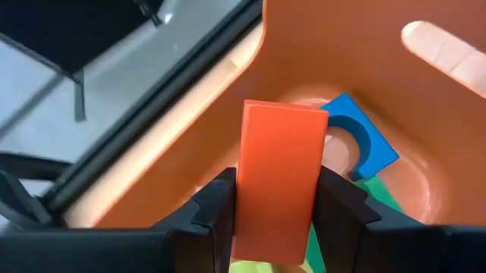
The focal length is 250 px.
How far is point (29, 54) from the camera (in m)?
1.06
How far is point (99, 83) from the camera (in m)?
1.25
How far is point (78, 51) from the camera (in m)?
1.18
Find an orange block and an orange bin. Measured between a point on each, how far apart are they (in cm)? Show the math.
Orange block: at (284, 128), depth ≈ 8.1 cm
Orange bin: at (332, 51), depth ≈ 16.6 cm
Offset across the image ≈ 7.3 cm
Depth offset = 16.6 - 8.1 = 8.5 cm
Distance = √(offset across the image² + depth offset²) = √(7.3² + 8.5²) = 11.2 cm
